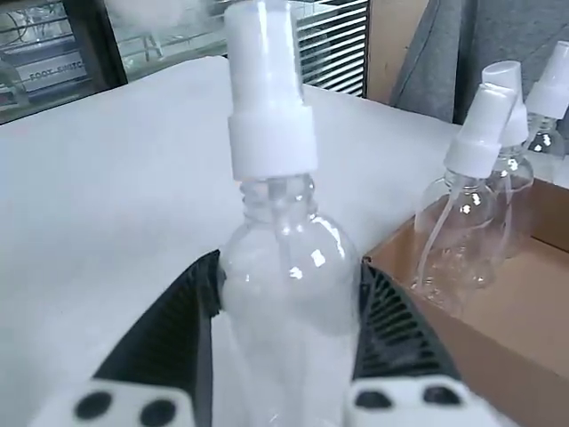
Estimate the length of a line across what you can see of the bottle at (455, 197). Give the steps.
True span ≈ 3.9 cm
Edges: (424, 193), (495, 202)
Span in the image = √((495 − 424)² + (202 − 193)²) = 72 px
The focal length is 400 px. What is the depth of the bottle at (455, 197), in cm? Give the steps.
Distance = focal length × true span / span in the image = 400 × 3.9 / 72 = 21.7 cm
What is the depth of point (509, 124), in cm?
21.8
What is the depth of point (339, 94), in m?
0.629
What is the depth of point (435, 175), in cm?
42.7
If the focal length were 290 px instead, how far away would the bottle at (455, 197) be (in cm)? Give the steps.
Distance = focal length × true span / span in the image = 290 × 3.9 / 72 = 15.7 cm
